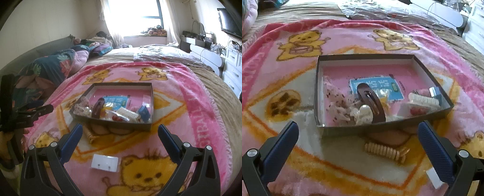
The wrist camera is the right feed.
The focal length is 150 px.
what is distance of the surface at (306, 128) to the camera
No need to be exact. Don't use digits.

two hundred sixty-seven millimetres

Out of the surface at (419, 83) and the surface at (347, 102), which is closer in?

the surface at (347, 102)

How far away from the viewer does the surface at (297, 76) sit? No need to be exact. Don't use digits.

three hundred sixty-three millimetres

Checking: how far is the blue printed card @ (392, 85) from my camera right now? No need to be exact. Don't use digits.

three hundred seventy-six millimetres

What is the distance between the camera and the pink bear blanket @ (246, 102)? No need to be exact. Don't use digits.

two hundred eighty-four millimetres

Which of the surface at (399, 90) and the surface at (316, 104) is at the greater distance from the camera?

the surface at (399, 90)

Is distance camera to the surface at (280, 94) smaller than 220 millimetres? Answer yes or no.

no

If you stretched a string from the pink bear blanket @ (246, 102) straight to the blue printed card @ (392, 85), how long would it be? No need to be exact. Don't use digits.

three hundred eighty-five millimetres

